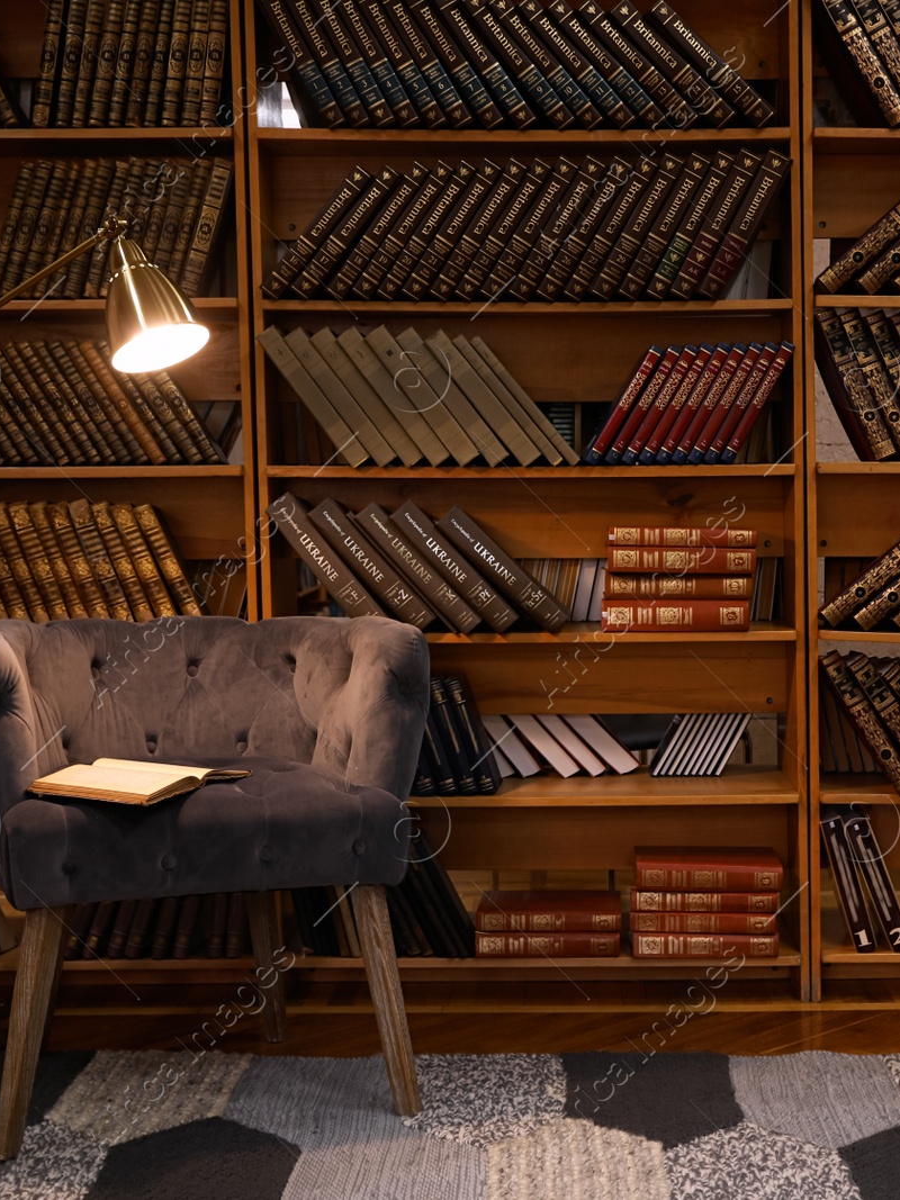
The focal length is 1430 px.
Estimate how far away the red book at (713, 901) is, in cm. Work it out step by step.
Endpoints: (629, 900), (780, 902)
Physical size: about 29.9 cm
Apparent size = sqrt((780 - 629)^2 + (902 - 900)^2) = 151 px
Depth = focal length * physical size / apparent size = 1430 * 29.9 / 151 = 283.2 cm
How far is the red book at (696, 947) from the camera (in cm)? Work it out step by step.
Endpoints: (632, 945), (778, 946)
Physical size: about 28.8 cm
Apparent size = sqrt((778 - 632)^2 + (946 - 945)^2) = 146 px
Depth = focal length * physical size / apparent size = 1430 * 28.8 / 146 = 282.1 cm
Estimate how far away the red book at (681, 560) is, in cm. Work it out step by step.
Endpoints: (607, 560), (755, 561)
Physical size: about 29.0 cm
Apparent size = sqrt((755 - 607)^2 + (561 - 560)^2) = 148 px
Depth = focal length * physical size / apparent size = 1430 * 29.0 / 148 = 280.2 cm
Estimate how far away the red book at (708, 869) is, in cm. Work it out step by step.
Endpoints: (635, 869), (783, 870)
Physical size: about 29.0 cm
Apparent size = sqrt((783 - 635)^2 + (870 - 869)^2) = 148 px
Depth = focal length * physical size / apparent size = 1430 * 29.0 / 148 = 280.2 cm
